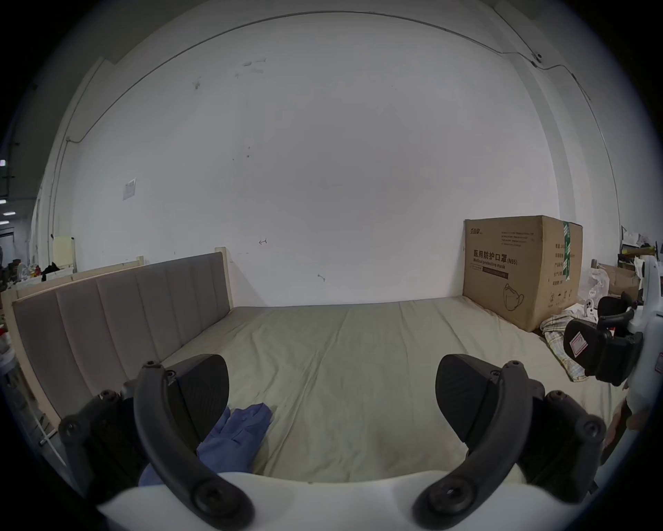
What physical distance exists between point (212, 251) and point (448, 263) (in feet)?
4.90

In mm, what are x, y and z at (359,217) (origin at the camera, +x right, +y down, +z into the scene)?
(154, -270, 1060)

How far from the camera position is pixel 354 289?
1.12 metres

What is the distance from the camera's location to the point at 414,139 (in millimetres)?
960

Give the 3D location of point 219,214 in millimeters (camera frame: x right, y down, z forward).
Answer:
(-701, -327, 1076)

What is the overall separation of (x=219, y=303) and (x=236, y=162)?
0.85m

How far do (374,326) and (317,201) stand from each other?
2.349 ft

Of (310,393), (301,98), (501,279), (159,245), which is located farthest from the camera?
(159,245)

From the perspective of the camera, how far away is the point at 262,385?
46.3 centimetres

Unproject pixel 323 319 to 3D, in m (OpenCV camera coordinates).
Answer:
(-0.042, 0.255, 0.919)

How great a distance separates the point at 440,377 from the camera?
0.08 metres

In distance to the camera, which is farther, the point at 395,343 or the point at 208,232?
the point at 208,232

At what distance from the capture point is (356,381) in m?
0.48

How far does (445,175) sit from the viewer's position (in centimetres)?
99.0

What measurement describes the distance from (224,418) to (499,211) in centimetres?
171.7

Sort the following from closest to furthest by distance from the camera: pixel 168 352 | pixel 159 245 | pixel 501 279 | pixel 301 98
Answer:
pixel 168 352
pixel 501 279
pixel 301 98
pixel 159 245

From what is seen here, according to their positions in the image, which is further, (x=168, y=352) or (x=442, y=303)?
(x=442, y=303)

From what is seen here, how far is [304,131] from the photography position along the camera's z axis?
985 mm

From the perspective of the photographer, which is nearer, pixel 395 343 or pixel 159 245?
pixel 395 343

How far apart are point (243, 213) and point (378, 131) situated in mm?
945

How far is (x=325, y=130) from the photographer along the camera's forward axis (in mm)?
980

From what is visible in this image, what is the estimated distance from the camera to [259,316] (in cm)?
98.4

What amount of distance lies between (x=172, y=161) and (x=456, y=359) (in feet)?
5.83
